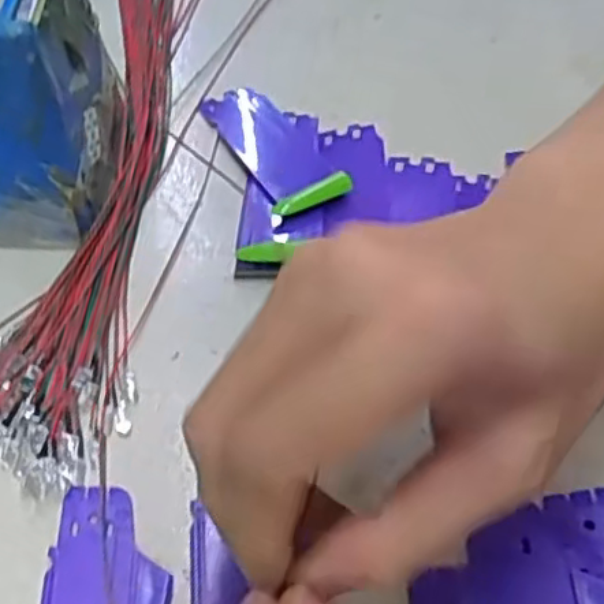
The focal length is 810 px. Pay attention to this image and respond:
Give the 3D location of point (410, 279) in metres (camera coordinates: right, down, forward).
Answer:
(0.020, -0.004, 0.166)

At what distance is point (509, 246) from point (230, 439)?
0.074 metres

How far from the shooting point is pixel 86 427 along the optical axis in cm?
26.5

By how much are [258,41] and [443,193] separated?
0.375ft

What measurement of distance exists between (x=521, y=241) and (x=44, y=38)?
15.6 centimetres

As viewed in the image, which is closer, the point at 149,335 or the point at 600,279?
the point at 600,279

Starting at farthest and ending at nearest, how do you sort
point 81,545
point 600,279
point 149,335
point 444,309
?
point 149,335 → point 81,545 → point 600,279 → point 444,309

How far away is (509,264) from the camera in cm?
18.0

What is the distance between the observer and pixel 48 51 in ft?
0.828

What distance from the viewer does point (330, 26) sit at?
1.241 feet

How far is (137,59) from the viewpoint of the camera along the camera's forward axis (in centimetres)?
35.8

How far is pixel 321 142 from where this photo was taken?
33.7cm

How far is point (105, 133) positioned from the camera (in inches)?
12.12

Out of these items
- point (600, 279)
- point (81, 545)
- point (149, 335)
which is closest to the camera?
point (600, 279)

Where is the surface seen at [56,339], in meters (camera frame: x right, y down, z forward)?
(-0.087, 0.013, 0.277)

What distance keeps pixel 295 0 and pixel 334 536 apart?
0.278 meters

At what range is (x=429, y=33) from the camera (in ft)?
1.253

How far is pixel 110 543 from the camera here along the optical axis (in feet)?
0.801

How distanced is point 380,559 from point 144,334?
5.51 inches

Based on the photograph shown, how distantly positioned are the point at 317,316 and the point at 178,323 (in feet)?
0.436

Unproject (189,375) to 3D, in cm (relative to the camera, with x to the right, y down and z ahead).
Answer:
(-4.0, 2.6, 28.2)

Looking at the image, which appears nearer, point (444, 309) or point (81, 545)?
point (444, 309)
